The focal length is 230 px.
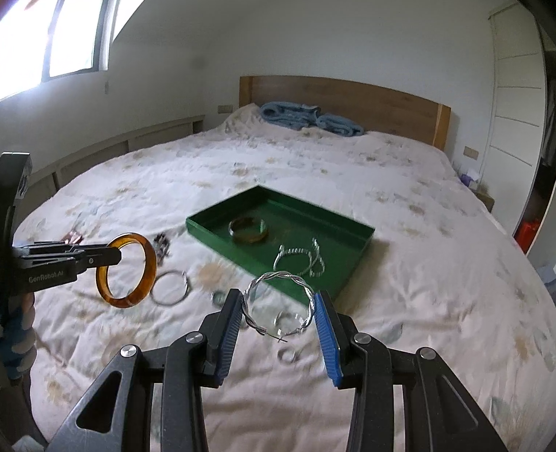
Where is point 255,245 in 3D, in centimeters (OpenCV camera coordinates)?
(-3.9, 3.5, 39.6)

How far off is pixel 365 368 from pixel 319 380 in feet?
0.600

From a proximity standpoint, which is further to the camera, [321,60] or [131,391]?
[321,60]

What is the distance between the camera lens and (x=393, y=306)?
0.282 m

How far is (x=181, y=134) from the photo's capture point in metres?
1.850

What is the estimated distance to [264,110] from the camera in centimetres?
146.7

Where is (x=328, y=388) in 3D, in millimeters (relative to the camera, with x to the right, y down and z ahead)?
(53, 170, 188)

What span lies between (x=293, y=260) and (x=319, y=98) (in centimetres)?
168.3

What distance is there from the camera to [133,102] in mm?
1240

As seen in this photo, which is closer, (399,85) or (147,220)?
(147,220)

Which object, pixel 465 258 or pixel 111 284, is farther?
pixel 465 258

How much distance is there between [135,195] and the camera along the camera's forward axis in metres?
0.557

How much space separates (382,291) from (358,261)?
62 millimetres

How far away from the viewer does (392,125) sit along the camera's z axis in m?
1.495

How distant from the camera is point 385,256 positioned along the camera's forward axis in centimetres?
38.0

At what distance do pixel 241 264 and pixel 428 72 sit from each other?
2044 millimetres

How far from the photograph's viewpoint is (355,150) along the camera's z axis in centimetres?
119.5

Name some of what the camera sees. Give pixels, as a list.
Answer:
- small ring [287,355]
- twisted silver bangle [279,305]
